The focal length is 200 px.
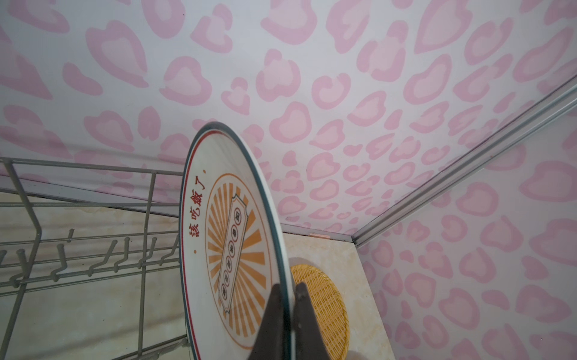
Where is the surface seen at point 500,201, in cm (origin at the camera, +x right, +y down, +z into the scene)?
(43.6, 3.9, 41.2)

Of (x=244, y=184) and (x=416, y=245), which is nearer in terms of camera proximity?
(x=244, y=184)

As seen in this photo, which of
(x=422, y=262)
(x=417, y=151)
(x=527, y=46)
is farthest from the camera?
(x=422, y=262)

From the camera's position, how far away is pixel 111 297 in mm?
276

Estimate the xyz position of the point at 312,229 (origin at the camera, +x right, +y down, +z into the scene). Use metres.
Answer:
(0.074, 0.131, 0.582)

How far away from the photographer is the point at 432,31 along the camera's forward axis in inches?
10.57

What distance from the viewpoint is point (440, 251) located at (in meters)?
0.481

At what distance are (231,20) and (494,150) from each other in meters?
0.533

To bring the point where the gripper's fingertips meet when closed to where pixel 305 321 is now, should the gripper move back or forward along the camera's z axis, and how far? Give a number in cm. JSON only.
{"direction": "back", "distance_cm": 2.5}

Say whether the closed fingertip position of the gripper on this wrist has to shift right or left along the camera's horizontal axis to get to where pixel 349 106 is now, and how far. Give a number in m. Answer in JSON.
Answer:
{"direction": "right", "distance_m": 0.103}

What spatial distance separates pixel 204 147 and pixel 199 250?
10.8cm

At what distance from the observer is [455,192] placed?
18.84 inches

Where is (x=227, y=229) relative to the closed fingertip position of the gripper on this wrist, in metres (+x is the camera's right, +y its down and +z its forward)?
(-0.048, -0.012, 0.074)

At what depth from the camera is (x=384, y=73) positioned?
0.978 ft

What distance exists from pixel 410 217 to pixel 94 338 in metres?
0.657

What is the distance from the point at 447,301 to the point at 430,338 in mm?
91

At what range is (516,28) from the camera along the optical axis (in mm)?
281

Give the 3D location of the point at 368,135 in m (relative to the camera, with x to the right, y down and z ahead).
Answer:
(0.151, -0.079, 0.376)

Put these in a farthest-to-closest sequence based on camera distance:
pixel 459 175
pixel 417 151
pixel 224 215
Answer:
pixel 459 175
pixel 417 151
pixel 224 215

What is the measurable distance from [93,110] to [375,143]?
17.59 inches

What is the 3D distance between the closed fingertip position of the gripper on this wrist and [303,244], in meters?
0.432

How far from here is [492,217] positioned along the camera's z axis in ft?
1.368

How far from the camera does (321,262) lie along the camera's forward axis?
1.669 feet

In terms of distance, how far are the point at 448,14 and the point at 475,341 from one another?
1.786 ft

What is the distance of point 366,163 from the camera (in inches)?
16.83

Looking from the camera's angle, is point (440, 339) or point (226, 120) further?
point (440, 339)

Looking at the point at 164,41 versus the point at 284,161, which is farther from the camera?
the point at 284,161
